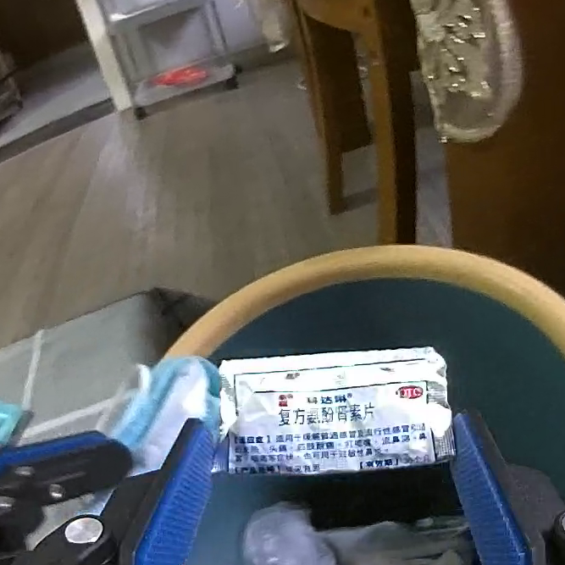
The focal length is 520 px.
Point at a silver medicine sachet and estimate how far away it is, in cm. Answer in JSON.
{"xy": [335, 416], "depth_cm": 11.7}
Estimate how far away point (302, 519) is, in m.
0.35
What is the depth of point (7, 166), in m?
1.52
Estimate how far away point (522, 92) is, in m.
0.27
